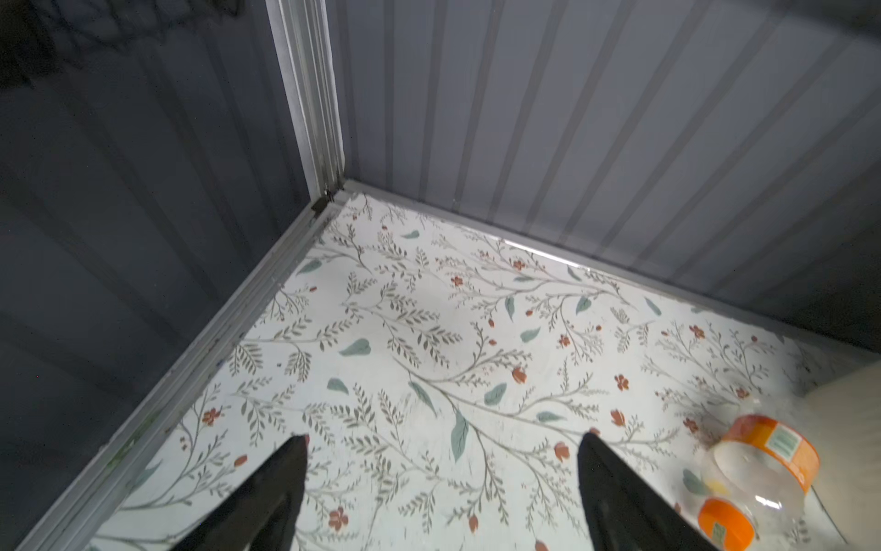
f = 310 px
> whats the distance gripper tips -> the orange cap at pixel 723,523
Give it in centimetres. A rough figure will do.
29 centimetres
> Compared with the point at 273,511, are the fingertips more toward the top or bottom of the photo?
top
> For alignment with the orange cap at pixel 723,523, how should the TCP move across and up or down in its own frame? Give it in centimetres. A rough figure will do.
right 22 centimetres, then down 18 centimetres
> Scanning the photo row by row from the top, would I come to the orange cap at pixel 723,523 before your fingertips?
no
